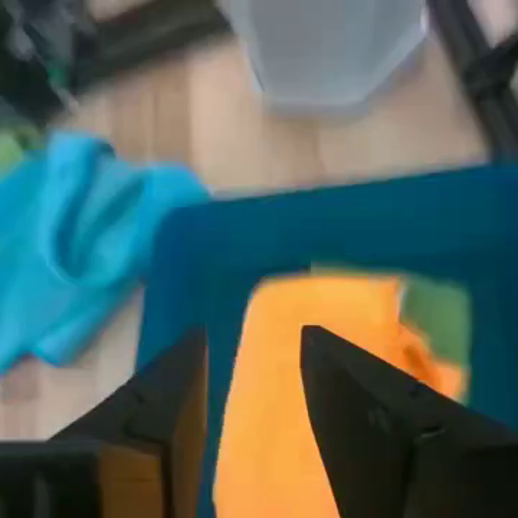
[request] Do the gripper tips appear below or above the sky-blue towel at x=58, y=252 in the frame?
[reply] Below.
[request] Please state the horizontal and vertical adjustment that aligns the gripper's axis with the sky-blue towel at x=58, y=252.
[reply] 0.116 m left; 0.053 m down.
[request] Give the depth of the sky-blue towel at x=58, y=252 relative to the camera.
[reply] 0.324 m.
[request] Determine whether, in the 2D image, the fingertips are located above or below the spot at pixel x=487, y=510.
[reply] Above.
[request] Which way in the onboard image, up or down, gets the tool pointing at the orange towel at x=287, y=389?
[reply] Down.
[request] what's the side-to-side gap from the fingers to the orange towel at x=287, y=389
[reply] 0.024 m right.
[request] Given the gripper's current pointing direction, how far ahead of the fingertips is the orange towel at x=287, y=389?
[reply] 0.082 m.
